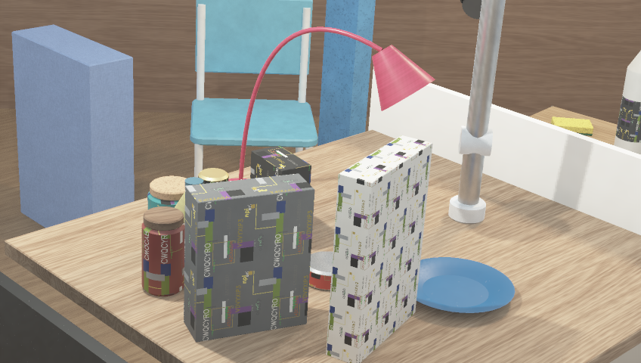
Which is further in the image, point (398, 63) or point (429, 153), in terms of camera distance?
point (398, 63)

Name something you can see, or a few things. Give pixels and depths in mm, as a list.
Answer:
- jar [162, 251]: 1755 mm
- plate [462, 285]: 1880 mm

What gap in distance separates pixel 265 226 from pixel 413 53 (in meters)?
3.787

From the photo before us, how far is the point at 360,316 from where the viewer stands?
160.4cm

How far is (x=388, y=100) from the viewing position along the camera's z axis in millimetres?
1902

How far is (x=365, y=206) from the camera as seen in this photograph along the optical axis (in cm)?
154.0

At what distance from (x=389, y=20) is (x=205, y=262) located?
376.6cm

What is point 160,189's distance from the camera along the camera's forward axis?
1.866 meters

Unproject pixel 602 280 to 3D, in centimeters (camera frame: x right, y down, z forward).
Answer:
(48.9, 17.3, 193.4)

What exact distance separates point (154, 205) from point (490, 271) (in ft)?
1.911

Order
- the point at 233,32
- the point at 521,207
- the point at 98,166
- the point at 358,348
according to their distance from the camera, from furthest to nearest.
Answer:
the point at 233,32, the point at 98,166, the point at 521,207, the point at 358,348

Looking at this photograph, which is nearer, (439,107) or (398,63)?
(398,63)

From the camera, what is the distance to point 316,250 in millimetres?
1977

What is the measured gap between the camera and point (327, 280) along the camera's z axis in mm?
1830

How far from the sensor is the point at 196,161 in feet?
12.535

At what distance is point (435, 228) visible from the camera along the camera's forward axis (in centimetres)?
209.4

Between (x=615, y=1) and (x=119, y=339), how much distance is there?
3079 mm

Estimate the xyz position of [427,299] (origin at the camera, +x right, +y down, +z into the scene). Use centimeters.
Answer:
(17.4, 19.3, 181.3)
